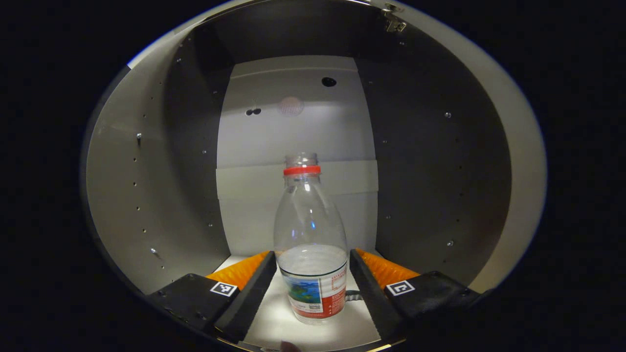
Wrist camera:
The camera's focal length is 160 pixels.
Input: Is the bottle @ x=310, y=244 further back in the scene than the spot at pixel x=268, y=114?
Output: no
Input: For this image, determine the depth of the spot at pixel x=234, y=90.
Output: Roughly 30.9 cm from the viewpoint.
Input: Could you estimate how far the spot at pixel x=213, y=180 is from the camera?
Output: The depth is 29.2 cm.
